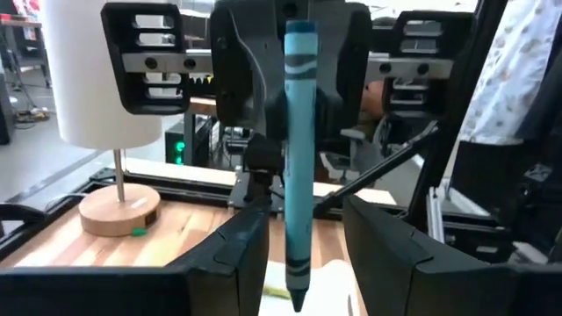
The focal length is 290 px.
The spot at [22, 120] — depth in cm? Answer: 322.3 cm.
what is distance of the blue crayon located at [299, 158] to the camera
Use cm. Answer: 9.3 cm.
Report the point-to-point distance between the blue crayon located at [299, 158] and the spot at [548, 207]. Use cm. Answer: 77.8 cm.
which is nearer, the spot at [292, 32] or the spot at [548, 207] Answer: The spot at [292, 32].
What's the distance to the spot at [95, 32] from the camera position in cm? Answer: 38.1 cm.
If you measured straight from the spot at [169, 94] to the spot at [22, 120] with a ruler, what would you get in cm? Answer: 424.2 cm.
